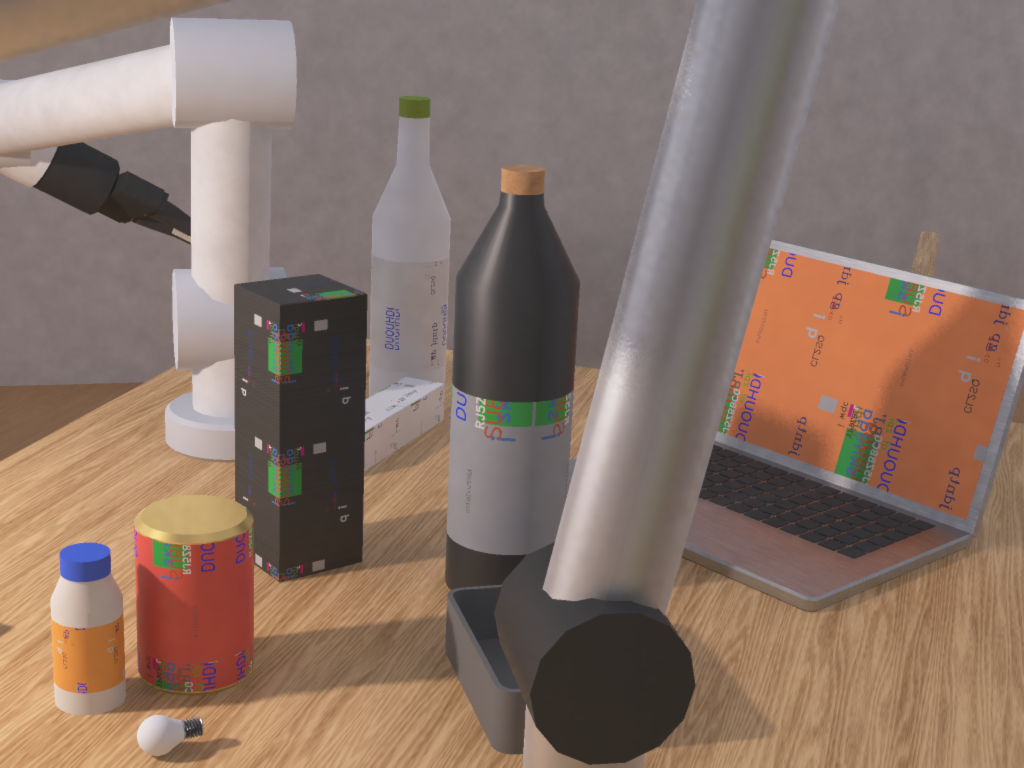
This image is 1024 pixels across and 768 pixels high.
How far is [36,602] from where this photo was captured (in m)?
1.12

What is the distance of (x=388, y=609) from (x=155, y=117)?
0.50m

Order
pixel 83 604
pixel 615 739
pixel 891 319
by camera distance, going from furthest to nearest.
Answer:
pixel 891 319, pixel 83 604, pixel 615 739

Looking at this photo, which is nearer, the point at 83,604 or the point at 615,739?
the point at 615,739

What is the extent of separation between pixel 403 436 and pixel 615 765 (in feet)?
2.38

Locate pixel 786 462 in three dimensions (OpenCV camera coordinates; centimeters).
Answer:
(24.6, 7.0, 142.4)

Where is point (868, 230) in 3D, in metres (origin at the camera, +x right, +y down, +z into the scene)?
(0.982, -0.423, 4.371)

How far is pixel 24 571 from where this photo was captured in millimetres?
1167

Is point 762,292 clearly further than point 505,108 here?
No

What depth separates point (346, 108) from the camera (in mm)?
3933

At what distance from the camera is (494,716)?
3.123 ft

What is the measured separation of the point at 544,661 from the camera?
2.375 ft

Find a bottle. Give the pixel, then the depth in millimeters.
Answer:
(87, 632), 957 millimeters

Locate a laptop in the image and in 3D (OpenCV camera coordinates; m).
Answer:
(856,427), at (0.299, 0.038, 1.377)

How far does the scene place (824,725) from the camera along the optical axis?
1003 mm

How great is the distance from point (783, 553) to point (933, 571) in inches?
4.75

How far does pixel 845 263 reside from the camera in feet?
4.61

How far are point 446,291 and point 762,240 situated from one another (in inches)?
34.14

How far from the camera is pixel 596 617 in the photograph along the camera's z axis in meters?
0.72
